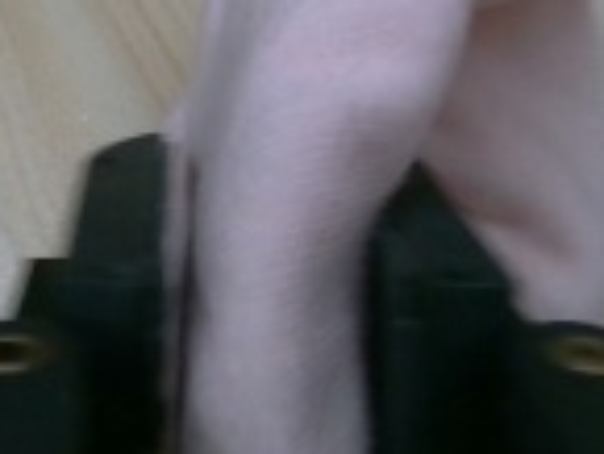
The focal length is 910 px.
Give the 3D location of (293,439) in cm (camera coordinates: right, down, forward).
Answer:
(-0.1, 1.8, 8.0)

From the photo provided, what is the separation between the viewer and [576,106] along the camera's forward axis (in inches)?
3.98

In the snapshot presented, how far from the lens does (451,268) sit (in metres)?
0.077

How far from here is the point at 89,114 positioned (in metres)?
0.138

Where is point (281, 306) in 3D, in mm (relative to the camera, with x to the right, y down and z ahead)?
(-2, 7, 80)

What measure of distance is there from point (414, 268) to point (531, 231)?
0.026 meters

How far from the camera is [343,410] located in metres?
0.083

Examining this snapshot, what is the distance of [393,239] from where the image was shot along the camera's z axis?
0.265 feet

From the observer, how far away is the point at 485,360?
0.251ft

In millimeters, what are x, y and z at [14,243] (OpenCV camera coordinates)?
(-43, 3, 132)

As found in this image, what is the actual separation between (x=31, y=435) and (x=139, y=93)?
0.086 metres

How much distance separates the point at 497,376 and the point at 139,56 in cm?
8.6

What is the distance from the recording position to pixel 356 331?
0.274ft

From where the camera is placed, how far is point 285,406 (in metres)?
0.080

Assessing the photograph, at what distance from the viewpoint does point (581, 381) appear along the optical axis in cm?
7.0
